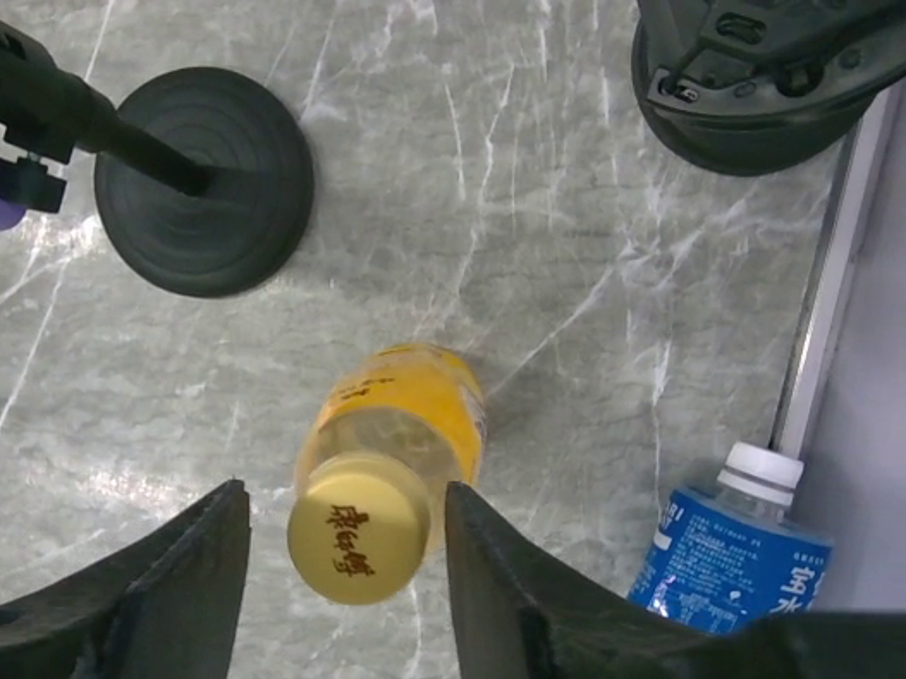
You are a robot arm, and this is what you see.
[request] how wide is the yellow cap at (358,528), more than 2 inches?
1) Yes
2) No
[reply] 2
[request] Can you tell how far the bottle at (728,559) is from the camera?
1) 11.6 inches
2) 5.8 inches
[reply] 1
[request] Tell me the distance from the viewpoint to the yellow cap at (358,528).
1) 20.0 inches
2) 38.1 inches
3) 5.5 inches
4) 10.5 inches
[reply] 3
